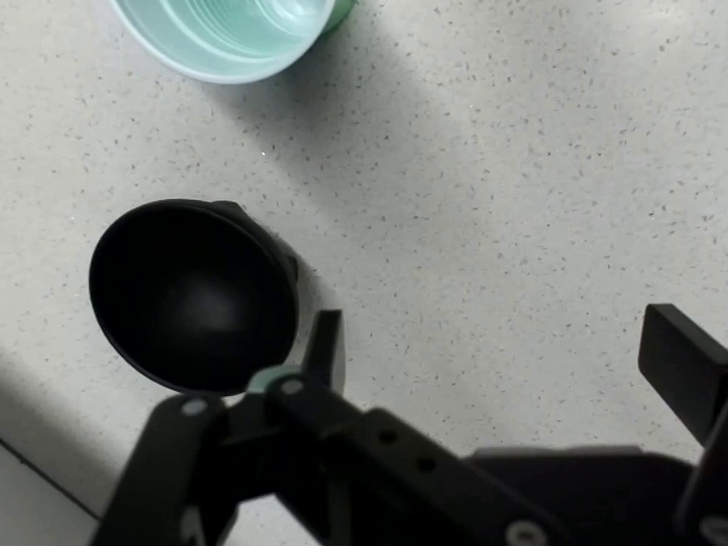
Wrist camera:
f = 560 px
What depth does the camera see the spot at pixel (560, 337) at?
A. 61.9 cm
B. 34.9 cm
B

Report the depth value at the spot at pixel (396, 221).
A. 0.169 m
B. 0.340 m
B

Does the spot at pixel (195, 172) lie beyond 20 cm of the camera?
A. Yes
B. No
A

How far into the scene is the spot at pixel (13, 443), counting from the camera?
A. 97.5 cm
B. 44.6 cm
B

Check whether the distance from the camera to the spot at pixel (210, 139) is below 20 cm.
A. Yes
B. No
B

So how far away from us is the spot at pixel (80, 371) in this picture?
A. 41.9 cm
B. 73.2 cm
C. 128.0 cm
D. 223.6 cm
A

